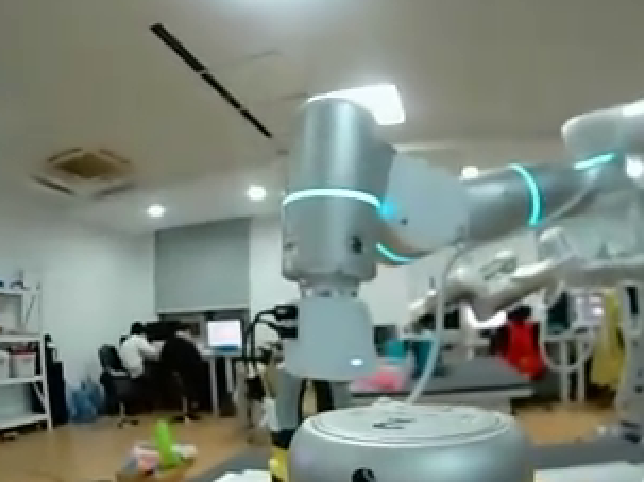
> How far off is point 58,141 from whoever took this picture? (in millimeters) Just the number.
3462
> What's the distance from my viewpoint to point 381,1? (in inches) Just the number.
86.5
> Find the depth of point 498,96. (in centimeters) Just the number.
310.8
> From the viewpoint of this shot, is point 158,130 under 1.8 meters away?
no
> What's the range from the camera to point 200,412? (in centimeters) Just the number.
493.2
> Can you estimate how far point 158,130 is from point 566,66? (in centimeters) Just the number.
316.1
